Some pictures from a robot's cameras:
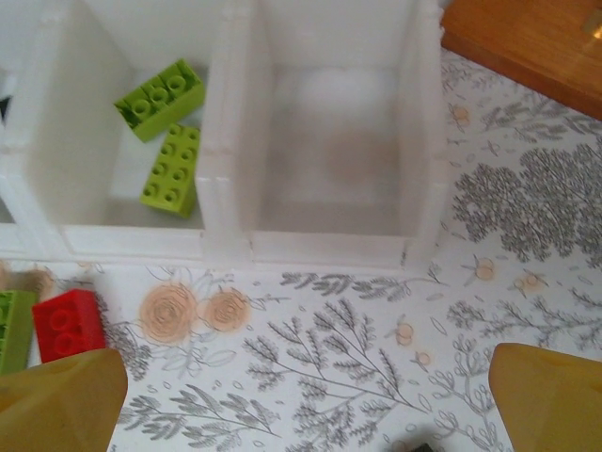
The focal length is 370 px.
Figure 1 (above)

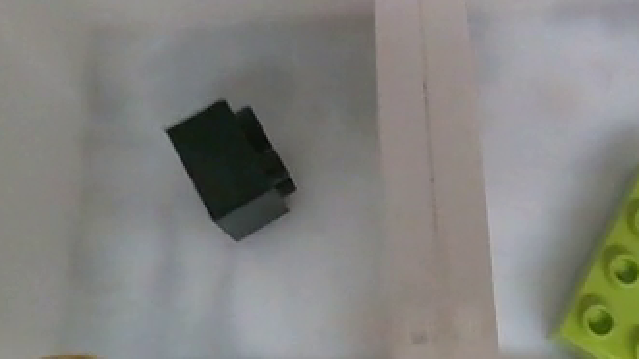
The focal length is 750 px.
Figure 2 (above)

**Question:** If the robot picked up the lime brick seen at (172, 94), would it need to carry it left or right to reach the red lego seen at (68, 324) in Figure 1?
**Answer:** left

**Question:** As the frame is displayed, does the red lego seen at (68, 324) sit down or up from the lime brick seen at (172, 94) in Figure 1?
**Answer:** down

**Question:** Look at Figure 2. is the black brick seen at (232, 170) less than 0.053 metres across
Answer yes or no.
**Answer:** Yes

